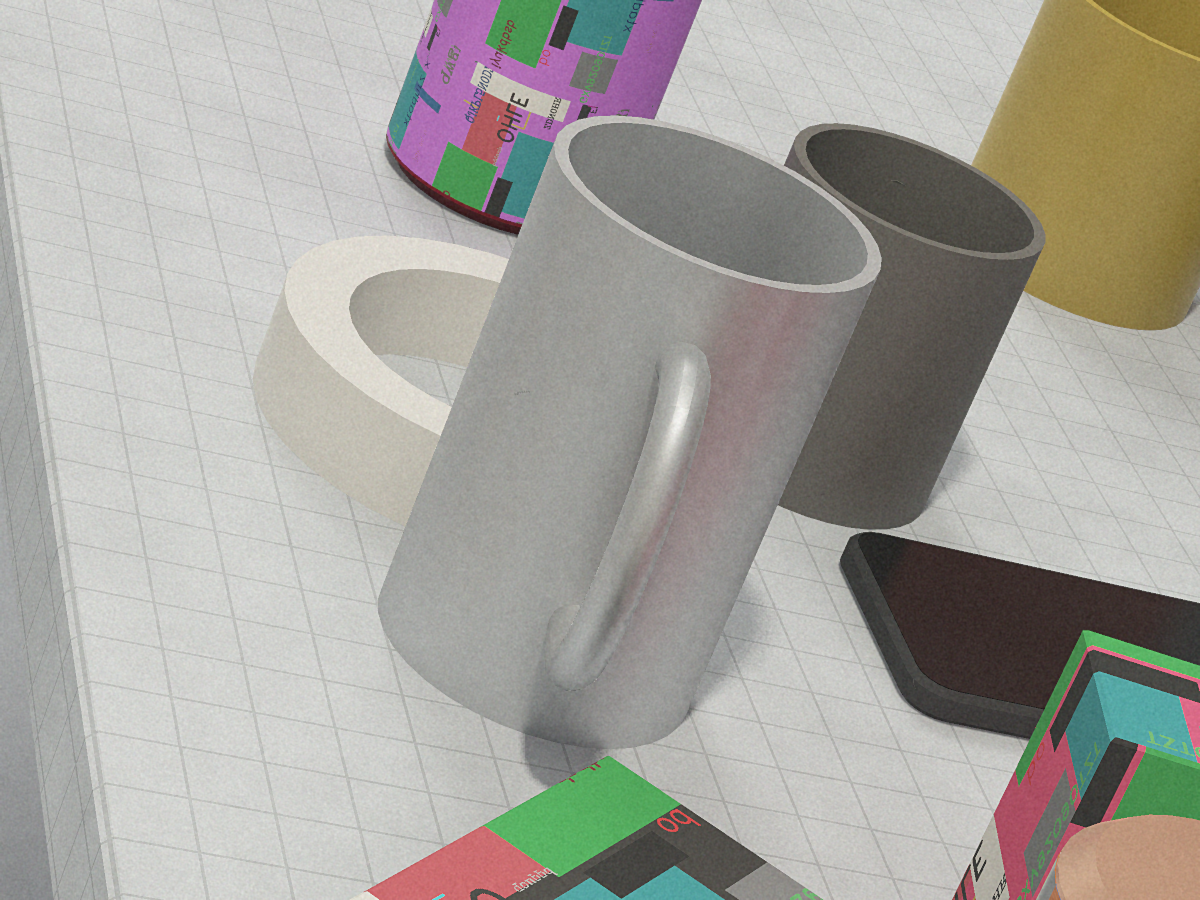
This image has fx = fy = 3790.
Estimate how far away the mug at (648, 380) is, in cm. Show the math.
Real size ~ 13.1 cm
Opposite edges: (514, 728), (740, 146)
Size in pixels = sqrt((740 - 514)**2 + (728 - 146)**2) = 624 px
Depth = focal length * real size / size in pixels = 3790 * 13.1 / 624 = 79.6 cm
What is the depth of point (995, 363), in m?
1.041
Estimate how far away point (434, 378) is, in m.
0.909
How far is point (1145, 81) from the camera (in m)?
1.064
